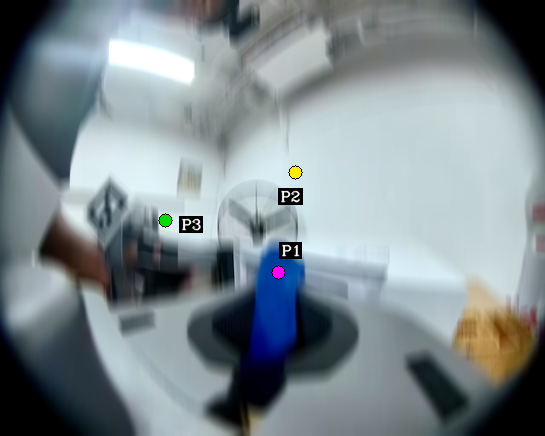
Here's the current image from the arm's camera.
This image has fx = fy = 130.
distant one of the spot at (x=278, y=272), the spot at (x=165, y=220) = the spot at (x=165, y=220)
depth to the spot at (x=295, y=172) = 140 cm
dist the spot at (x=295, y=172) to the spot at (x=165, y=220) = 235 cm
